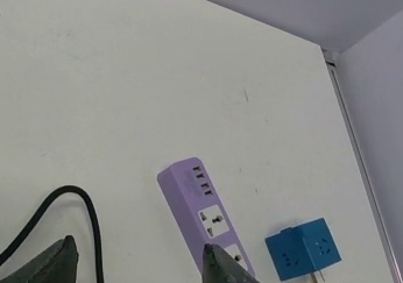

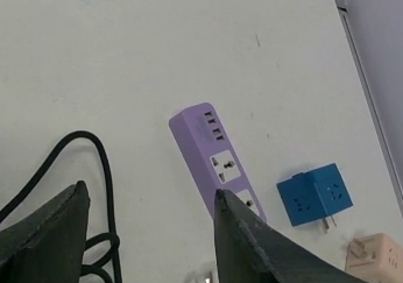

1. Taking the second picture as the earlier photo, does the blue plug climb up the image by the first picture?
No.
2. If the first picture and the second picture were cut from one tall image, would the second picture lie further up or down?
Down.
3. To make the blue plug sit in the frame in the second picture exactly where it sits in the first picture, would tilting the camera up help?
Yes.
